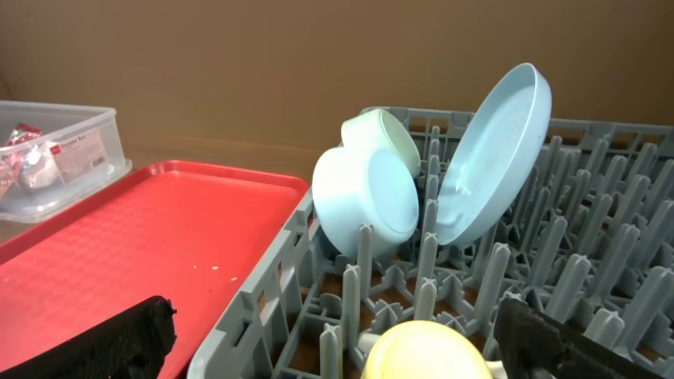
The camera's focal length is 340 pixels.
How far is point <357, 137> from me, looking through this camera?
Approximately 39.9 centimetres.
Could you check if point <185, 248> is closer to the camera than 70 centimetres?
yes
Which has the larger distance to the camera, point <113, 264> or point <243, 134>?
It's point <243, 134>.
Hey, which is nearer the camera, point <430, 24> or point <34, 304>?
Looks like point <34, 304>.
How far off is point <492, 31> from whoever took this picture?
Depth: 49.2 centimetres.
